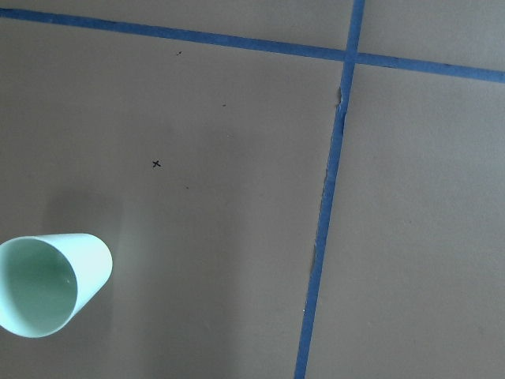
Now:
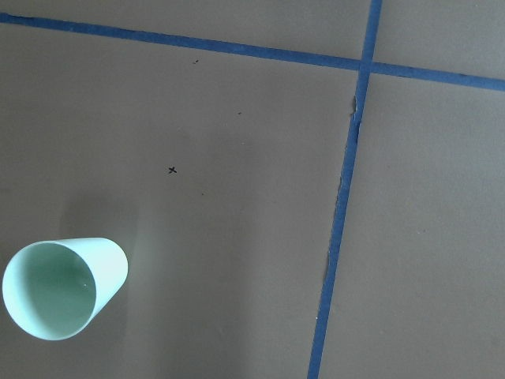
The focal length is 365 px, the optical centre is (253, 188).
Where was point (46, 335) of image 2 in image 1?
[27, 333]
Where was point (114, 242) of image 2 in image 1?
[98, 238]
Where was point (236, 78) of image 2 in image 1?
[220, 70]
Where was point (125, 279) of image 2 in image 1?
[110, 274]
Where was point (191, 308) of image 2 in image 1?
[177, 303]
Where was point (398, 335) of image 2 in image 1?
[385, 326]
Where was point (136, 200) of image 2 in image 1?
[119, 194]
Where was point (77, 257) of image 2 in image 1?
[58, 253]
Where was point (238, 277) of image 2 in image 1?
[225, 271]
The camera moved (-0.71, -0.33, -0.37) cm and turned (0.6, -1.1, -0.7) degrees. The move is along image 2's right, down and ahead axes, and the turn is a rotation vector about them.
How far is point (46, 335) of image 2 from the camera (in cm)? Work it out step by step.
Same point in image 1: (27, 333)
Lens distortion: small
Corrected for the turn = (27, 333) rotated by (-0.6, 1.1, 0.7) degrees = (34, 333)
Parallax in x = 34 - 46 = -12 px
Pixels from centre = 34 - 253 = -219 px
Depth = (focal length * move right - pixels from centre * move ahead) / parallax = (365 * (-0.71) - (-219) * (-0.37)) / (-12) = (-259.15 - 81.03) / (-12) = -340.18 / (-12) = 28.3 cm
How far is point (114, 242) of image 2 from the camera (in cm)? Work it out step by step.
Same point in image 1: (98, 238)
Lens distortion: small
Corrected for the turn = (98, 238) rotated by (-0.6, 1.1, 0.7) degrees = (105, 240)
Parallax in x = 105 - 114 = -9 px, too small to triangulate
Estimated depth ≈ 35.6 cm
